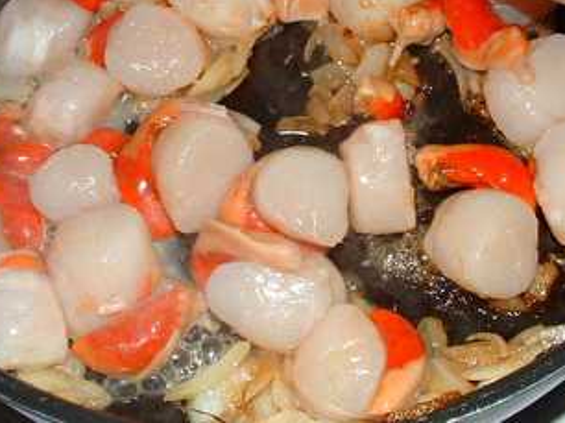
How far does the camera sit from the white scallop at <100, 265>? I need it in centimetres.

It's about 51 cm away.

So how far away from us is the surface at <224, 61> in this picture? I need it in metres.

Looks like 0.58 m.

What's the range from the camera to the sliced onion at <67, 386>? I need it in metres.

Somewhere near 0.51 m.

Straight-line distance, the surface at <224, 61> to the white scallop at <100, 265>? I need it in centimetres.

The distance is about 9 cm.

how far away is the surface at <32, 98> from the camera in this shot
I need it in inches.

Roughly 22 in from the viewpoint.

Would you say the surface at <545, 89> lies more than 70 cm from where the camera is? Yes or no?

no

